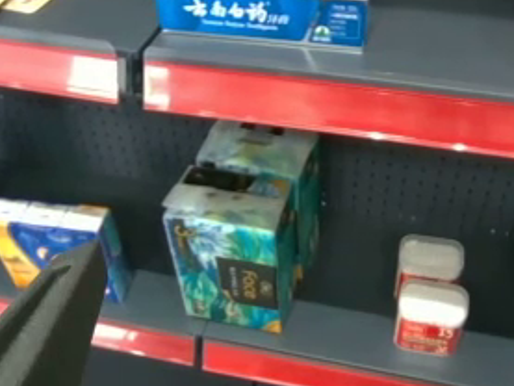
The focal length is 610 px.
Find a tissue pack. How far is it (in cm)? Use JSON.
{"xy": [229, 218], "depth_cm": 66.2}
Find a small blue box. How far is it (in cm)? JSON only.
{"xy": [273, 6], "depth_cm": 49.7}
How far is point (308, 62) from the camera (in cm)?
49.0
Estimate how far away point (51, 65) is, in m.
0.514
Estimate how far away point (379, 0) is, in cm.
57.4
